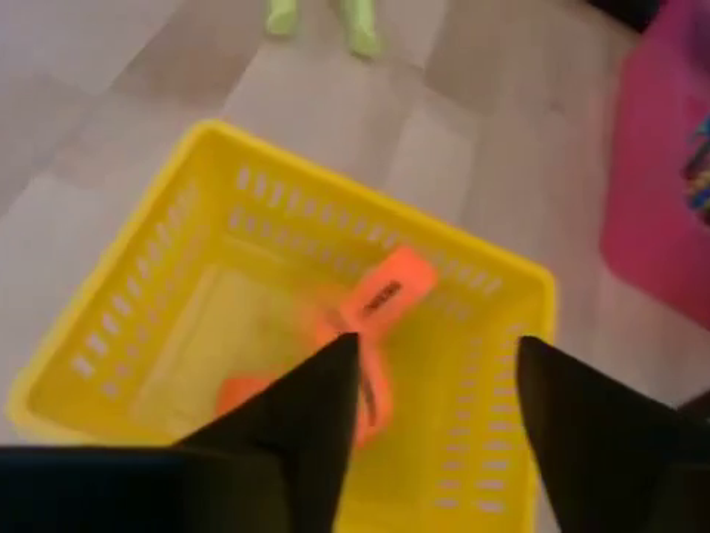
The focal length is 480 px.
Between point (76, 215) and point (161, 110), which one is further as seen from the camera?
point (161, 110)

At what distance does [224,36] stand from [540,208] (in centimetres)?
21.2

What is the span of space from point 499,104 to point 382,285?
200 millimetres

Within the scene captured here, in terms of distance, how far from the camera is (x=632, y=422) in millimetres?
62

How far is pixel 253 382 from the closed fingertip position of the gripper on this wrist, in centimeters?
9.9

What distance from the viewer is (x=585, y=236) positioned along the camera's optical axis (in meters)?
0.29

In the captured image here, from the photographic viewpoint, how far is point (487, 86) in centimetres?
32.7

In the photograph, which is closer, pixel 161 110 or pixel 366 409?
pixel 366 409

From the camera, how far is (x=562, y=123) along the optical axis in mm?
336

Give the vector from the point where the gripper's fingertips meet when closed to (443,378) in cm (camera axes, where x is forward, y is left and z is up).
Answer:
(11.2, -2.3, -3.2)

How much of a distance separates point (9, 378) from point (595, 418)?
0.19 meters

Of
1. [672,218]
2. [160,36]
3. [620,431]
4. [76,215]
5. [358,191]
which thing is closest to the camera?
[620,431]

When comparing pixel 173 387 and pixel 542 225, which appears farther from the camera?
pixel 542 225

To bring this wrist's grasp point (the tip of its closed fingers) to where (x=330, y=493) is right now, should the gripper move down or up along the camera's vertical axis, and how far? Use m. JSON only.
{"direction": "down", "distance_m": 0.018}

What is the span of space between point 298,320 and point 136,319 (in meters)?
0.07

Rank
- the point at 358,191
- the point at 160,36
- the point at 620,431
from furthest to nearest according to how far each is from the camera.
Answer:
the point at 160,36
the point at 358,191
the point at 620,431

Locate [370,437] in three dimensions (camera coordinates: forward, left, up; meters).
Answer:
(0.197, -0.007, -0.071)

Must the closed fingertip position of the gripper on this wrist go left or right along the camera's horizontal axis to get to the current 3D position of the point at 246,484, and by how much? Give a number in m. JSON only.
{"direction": "left", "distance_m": 0.029}

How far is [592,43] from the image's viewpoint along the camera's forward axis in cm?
39.7

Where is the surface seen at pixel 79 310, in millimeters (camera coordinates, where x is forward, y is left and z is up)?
(141, 78, -12)

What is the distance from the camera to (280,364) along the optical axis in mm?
204

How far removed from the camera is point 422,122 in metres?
0.29

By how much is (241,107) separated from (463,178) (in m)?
0.13

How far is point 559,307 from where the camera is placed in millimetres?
263

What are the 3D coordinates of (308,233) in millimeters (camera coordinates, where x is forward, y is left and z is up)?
(208, 20, 14)

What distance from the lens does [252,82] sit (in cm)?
26.8

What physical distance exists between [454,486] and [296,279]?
11.1cm
